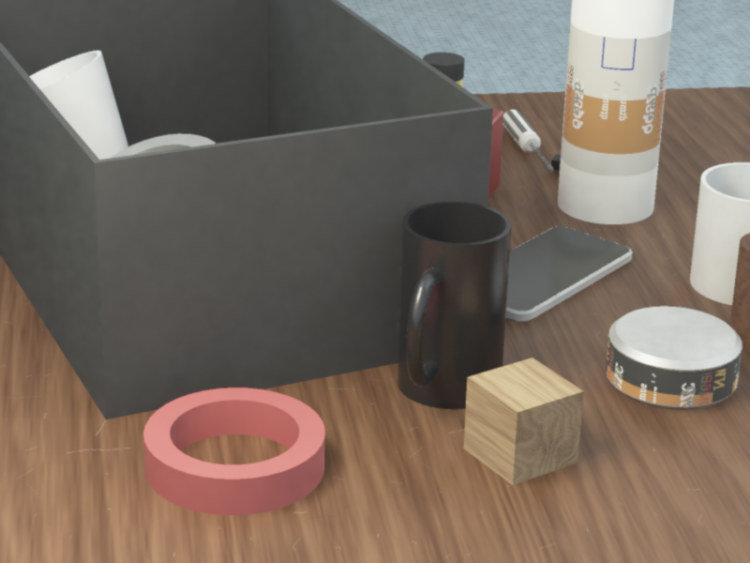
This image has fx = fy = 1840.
**Work out whether the cube at pixel column 522, row 420 or pixel column 678, row 123 is the more distant one.**
Pixel column 678, row 123

**Could you work out the distance between the screwdriver at pixel column 523, row 134 and the cube at pixel column 522, row 420 (meters)?**
0.53 metres

**Estimate depth: the phone at pixel column 557, row 269. Report lengths in meters.**
1.33 metres

**Which of the mug at pixel column 451, row 299 and the screwdriver at pixel column 523, row 134 is at the greater distance from the camera?**
The screwdriver

**Quick one: depth of pixel column 630, row 169 (meters)?**
1.41 metres

**Work out how far the phone at pixel column 557, row 269 is from the mug at pixel column 451, row 299. Report lengths in meters.**
0.22 metres

**What's the as-the-crow-flies distance from pixel column 678, row 123 to pixel column 643, row 271 (meters)?**
0.32 metres

**How far does the camera sit from pixel column 515, row 448 (meters)?**
1.07 metres

